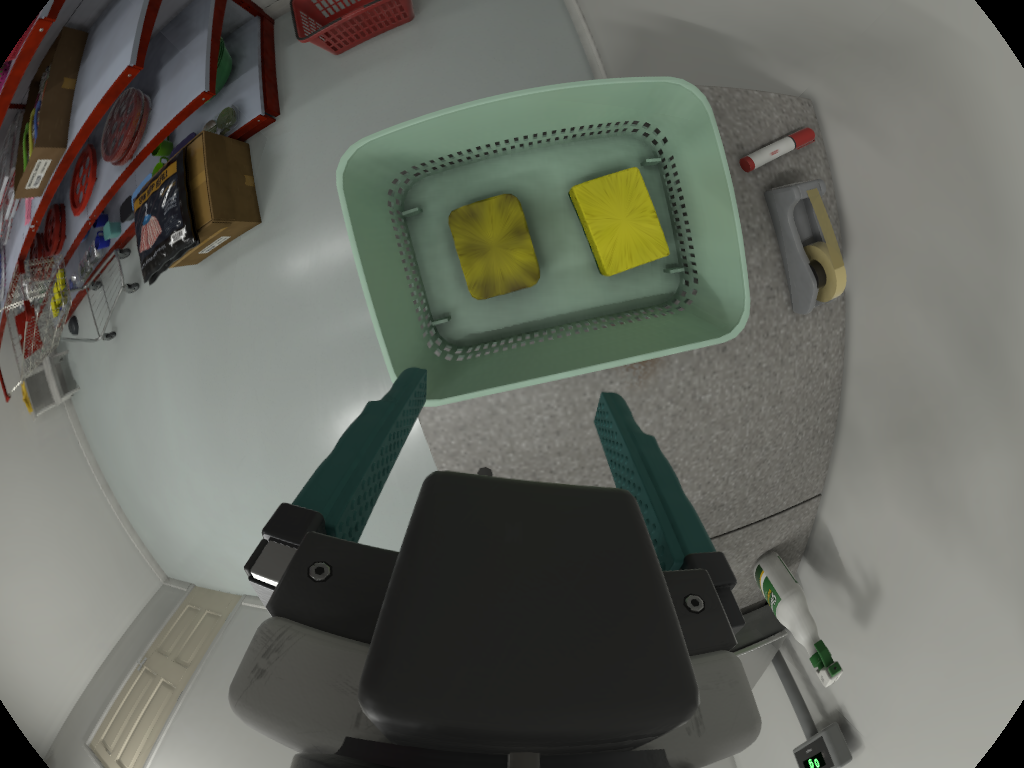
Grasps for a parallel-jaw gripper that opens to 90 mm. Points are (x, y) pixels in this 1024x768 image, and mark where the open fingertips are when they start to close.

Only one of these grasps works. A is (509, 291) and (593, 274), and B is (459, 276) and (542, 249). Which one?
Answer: B

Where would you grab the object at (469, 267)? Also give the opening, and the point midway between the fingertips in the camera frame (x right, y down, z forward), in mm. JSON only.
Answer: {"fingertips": [[457, 274], [544, 250]], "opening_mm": 86, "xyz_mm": [-11, -116, 331]}

